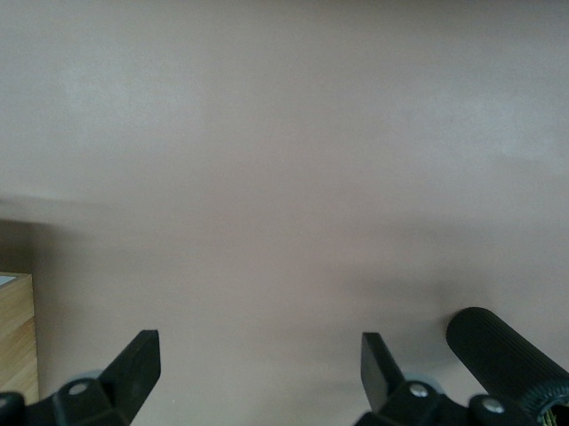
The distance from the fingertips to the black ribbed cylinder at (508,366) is 441 millimetres.
